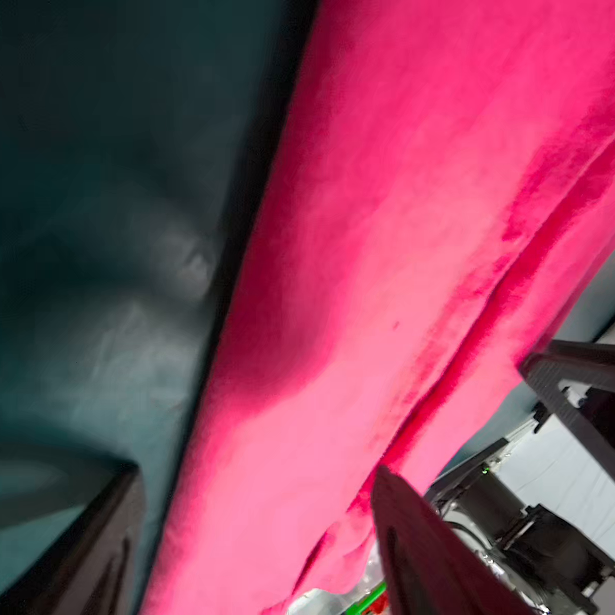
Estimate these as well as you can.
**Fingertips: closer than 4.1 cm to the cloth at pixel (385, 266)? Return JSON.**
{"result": false}

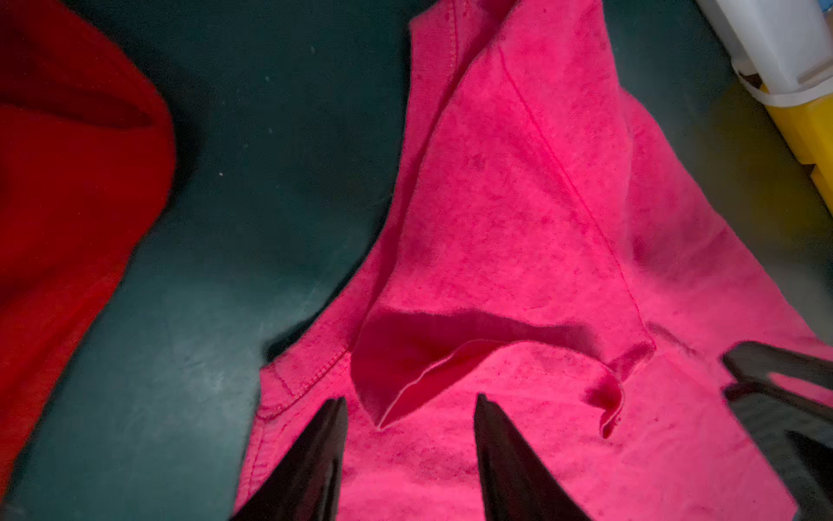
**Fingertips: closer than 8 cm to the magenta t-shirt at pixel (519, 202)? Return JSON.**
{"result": false}

